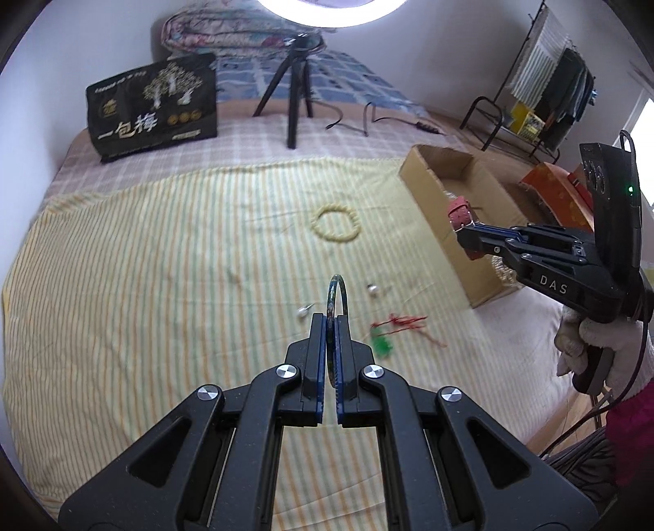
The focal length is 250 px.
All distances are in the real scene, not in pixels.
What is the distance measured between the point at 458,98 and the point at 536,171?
37.76 inches

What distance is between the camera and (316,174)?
350 millimetres

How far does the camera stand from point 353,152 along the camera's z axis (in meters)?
0.410

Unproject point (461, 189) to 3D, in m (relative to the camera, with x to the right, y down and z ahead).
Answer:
(0.253, -0.130, 0.417)

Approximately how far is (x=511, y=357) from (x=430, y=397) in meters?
0.289

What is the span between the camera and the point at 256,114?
1.413 feet

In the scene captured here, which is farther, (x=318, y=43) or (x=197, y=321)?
(x=318, y=43)

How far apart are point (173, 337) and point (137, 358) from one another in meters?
0.044

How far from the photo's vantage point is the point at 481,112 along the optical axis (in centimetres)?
146.0

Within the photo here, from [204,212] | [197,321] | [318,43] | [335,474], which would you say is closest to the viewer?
[335,474]

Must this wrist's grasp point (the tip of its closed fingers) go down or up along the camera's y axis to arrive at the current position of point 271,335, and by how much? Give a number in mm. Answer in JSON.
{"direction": "down", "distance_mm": 35}

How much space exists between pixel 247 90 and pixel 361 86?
1.405 ft

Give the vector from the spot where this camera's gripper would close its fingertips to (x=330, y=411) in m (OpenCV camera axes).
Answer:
(0.002, 0.098, 0.058)

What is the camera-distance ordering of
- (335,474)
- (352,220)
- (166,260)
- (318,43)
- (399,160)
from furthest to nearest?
1. (318,43)
2. (399,160)
3. (352,220)
4. (166,260)
5. (335,474)

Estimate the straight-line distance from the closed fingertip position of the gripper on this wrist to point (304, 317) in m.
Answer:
0.106

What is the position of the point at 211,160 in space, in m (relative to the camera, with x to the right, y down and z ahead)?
(-0.173, -0.144, 0.326)

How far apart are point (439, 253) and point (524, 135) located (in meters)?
2.272

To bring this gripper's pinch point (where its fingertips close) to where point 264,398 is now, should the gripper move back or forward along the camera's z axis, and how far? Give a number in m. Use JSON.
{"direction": "back", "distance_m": 0.067}

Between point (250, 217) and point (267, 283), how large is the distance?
90 mm

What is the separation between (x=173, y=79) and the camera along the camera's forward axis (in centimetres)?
26.0

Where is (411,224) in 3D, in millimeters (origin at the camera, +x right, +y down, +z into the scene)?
(115, -46, 333)

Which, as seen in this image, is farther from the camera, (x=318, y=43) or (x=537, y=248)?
(x=318, y=43)

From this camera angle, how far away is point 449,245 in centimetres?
30.9

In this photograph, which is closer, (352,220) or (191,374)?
(191,374)

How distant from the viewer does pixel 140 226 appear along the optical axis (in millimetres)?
239

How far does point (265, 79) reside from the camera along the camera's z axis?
2.029 feet

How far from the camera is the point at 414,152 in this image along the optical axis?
33.8 centimetres
